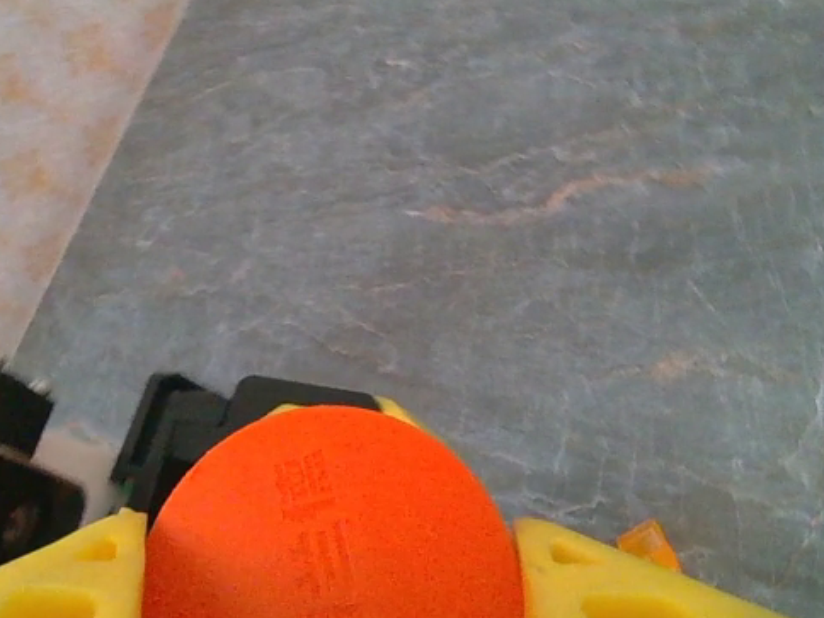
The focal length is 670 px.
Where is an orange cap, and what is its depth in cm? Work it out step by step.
Pixel: (332, 569)
Endpoints: (147, 564), (518, 564)
Apparent size = 518 - 147 = 371 px
Actual size ~ 4.4 cm
Distance from the camera = focal length * actual size / apparent size = 670 * 4.4 / 371 = 7.9 cm
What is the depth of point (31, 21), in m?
0.638
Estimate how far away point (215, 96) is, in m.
0.587
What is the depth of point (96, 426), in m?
0.557
